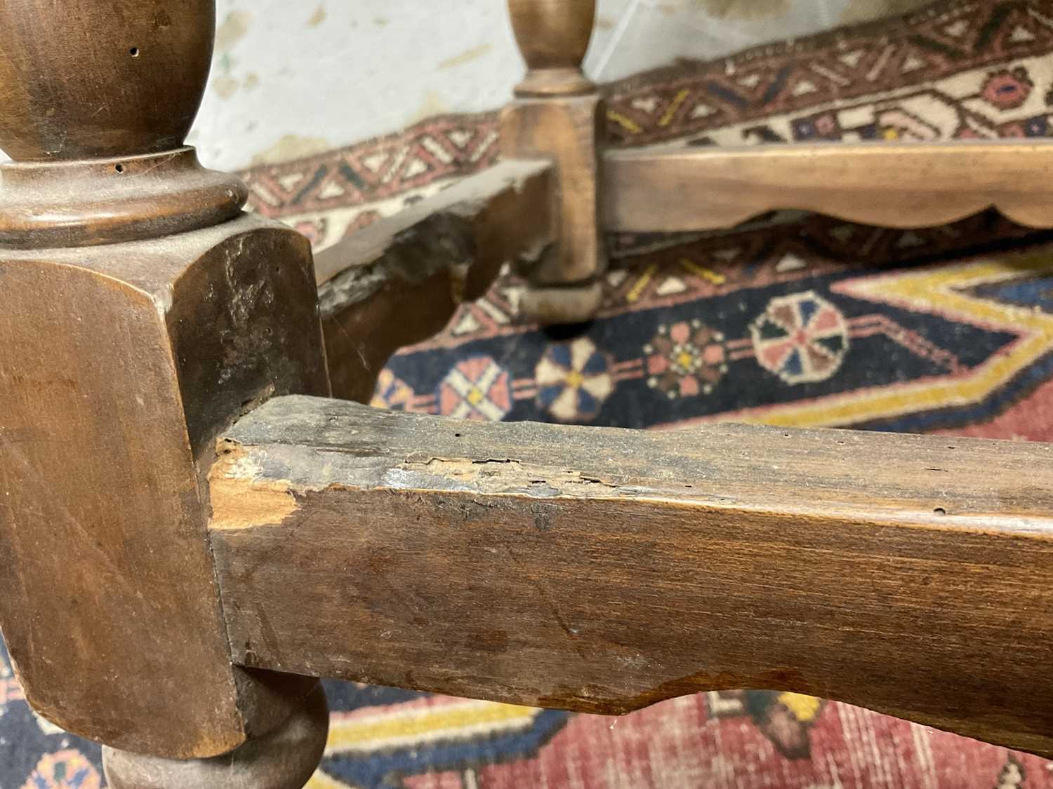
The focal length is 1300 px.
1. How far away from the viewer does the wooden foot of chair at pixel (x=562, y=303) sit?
about 78.4 centimetres
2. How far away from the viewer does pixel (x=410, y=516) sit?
about 41.1 centimetres
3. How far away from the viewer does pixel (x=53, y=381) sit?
about 41.9 centimetres
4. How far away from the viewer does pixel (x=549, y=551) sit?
about 40.6 centimetres
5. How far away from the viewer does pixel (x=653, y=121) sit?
about 80.9 centimetres
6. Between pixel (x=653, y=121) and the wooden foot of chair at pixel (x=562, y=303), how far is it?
about 13.1 centimetres
